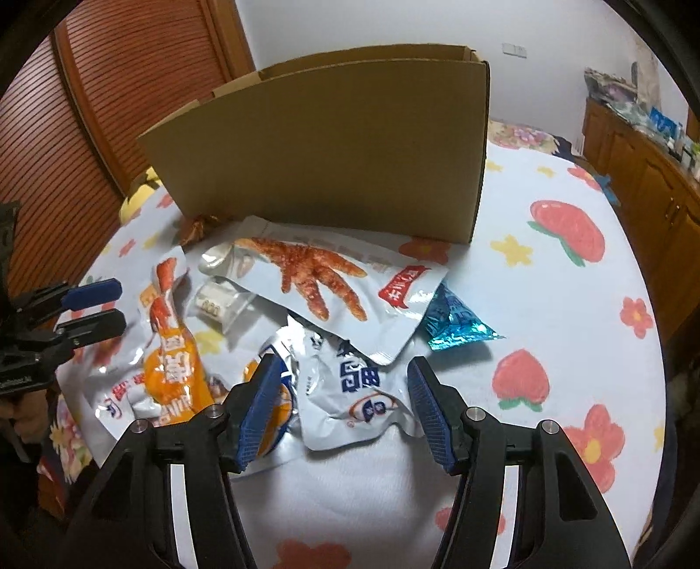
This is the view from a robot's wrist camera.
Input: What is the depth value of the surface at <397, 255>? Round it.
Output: I'd say 16 cm.
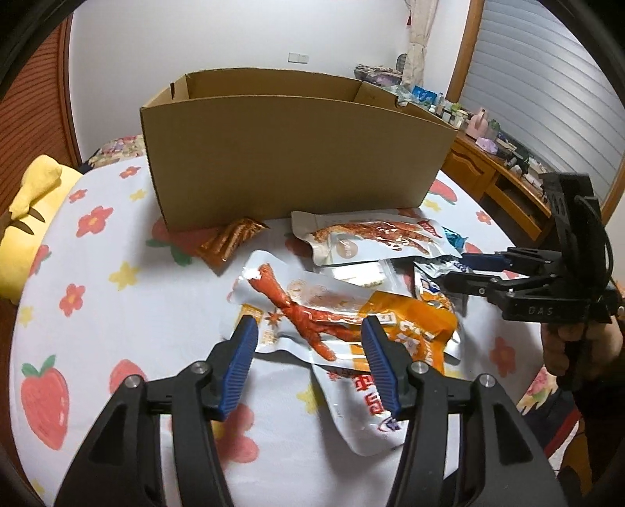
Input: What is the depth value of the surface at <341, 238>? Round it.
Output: I'd say 21 cm.
